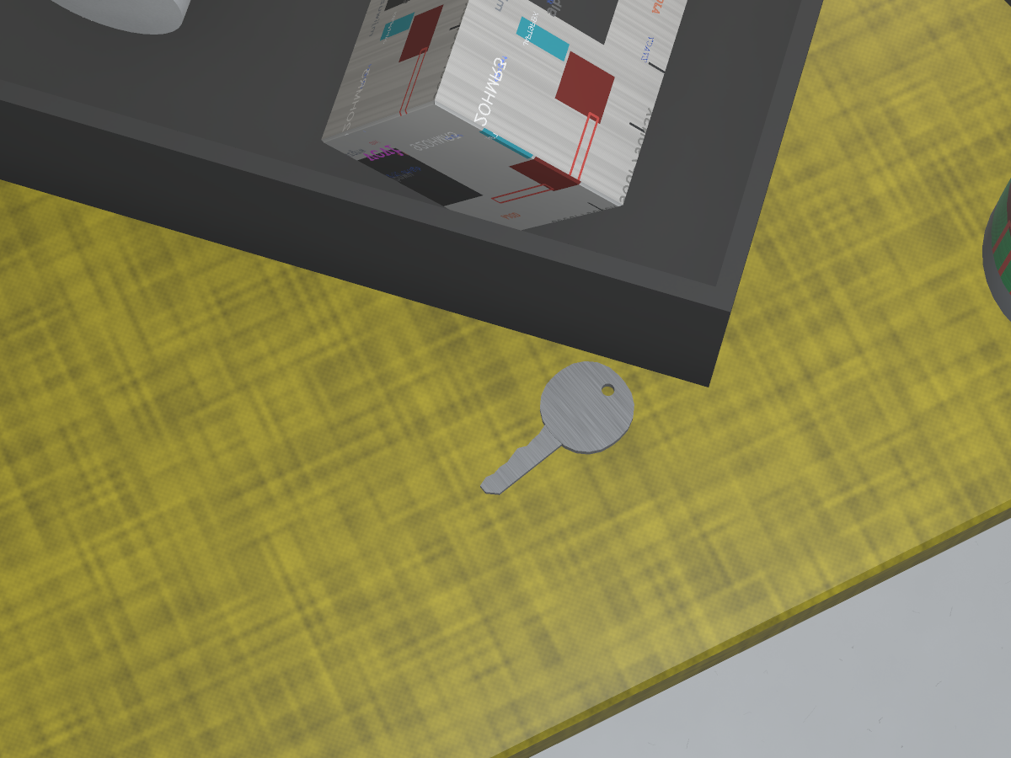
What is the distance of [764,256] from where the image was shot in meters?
0.74

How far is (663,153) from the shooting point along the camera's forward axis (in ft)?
2.45

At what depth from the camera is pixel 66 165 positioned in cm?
71.3

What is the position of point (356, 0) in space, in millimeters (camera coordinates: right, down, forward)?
(-48, -123, 762)

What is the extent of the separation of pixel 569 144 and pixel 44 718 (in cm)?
23.1

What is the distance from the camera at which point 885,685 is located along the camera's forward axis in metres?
1.40

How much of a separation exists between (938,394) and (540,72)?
16.5 cm

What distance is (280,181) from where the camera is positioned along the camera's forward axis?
2.188ft

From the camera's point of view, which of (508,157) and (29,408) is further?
(29,408)

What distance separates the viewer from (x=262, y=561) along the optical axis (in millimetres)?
712

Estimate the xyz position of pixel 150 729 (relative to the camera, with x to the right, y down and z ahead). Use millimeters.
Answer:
(-105, 104, 698)

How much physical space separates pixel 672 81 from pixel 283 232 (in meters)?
0.14

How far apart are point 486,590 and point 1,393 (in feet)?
0.53

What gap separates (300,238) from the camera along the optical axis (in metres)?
0.71

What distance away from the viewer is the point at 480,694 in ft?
2.30

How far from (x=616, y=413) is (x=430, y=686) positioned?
0.10 m

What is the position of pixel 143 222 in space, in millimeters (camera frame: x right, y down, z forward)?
(-115, -49, 743)

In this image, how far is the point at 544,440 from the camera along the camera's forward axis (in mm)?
720

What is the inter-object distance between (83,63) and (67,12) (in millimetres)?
19
